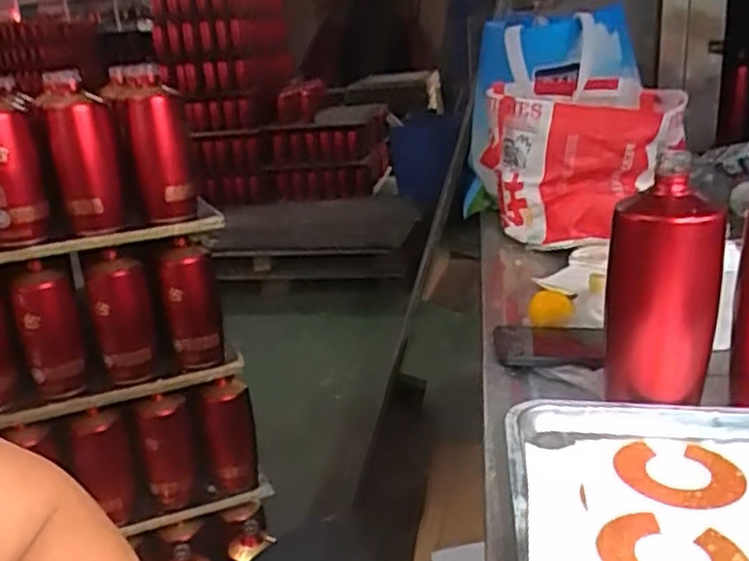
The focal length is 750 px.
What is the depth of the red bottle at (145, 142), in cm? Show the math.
Opposite edges: (129, 64), (184, 220)
Physical size: about 22.9 cm
Size in the image = sqrt((184 - 129)^2 + (220 - 64)^2) = 165 px
Distance from the camera = focal length * physical size / size in the image = 750 * 22.9 / 165 = 104.1 cm
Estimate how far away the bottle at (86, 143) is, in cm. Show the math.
Opposite edges: (65, 70), (105, 232)
Physical size: about 22.7 cm
Size in the image = sqrt((105 - 65)^2 + (232 - 70)^2) = 167 px
Distance from the camera = focal length * physical size / size in the image = 750 * 22.7 / 167 = 101.9 cm
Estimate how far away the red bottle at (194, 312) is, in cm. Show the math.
Opposite edges: (178, 240), (204, 368)
Physical size: about 19.3 cm
Size in the image = sqrt((204 - 178)^2 + (368 - 240)^2) = 131 px
Distance from the camera = focal length * physical size / size in the image = 750 * 19.3 / 131 = 110.5 cm
